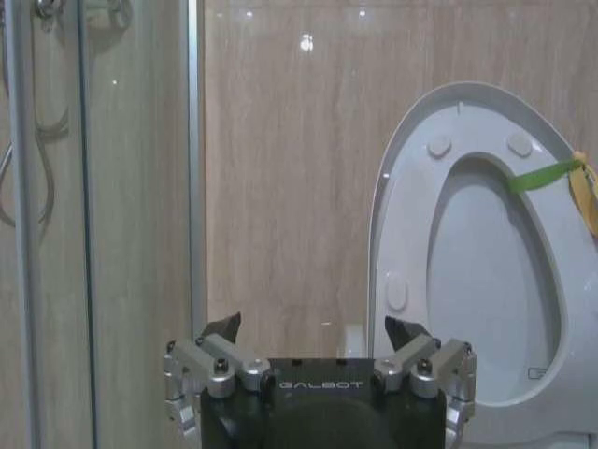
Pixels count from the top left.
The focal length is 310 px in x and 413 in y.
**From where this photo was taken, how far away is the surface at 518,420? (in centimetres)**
44.1 centimetres

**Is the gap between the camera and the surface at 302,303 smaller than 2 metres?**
yes

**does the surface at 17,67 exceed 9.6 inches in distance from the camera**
yes

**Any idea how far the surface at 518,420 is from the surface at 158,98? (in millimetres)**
801 millimetres

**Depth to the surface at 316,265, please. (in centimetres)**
81.2 centimetres

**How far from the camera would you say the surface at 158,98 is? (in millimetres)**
675 millimetres

